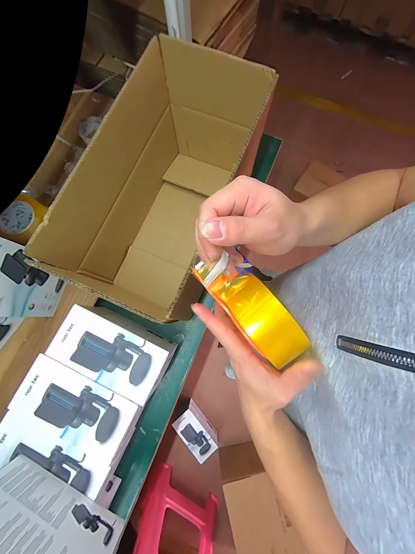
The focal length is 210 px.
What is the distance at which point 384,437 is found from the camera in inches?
6.15

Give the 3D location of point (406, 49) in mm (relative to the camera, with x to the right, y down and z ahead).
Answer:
(1558, -1782, 1644)

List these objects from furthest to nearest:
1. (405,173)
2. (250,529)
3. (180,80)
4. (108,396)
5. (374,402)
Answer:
(250,529) > (180,80) > (108,396) > (405,173) > (374,402)

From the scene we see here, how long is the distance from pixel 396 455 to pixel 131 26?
106.9 cm

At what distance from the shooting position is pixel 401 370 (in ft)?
0.527

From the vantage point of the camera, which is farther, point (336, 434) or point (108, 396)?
point (108, 396)

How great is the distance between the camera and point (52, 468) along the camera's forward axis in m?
0.398

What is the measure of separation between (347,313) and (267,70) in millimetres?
449

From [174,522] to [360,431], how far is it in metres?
1.600

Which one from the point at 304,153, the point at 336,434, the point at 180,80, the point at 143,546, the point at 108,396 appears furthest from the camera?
the point at 304,153

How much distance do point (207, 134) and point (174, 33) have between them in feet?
0.659

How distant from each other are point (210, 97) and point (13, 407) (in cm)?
77.3

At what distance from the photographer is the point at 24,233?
0.491 m

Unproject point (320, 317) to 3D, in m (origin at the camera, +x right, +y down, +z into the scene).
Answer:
(0.138, 0.049, 0.256)

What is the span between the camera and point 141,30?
62.9 cm

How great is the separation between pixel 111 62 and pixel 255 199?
1035mm

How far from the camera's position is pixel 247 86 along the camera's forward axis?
16.65 inches

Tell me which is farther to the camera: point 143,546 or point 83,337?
point 143,546

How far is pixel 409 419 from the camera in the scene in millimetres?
147

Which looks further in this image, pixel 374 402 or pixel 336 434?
pixel 336 434

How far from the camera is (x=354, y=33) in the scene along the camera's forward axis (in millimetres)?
1664

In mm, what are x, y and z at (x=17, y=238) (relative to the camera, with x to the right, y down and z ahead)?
(-442, -88, 487)

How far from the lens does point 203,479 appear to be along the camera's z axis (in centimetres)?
121.0
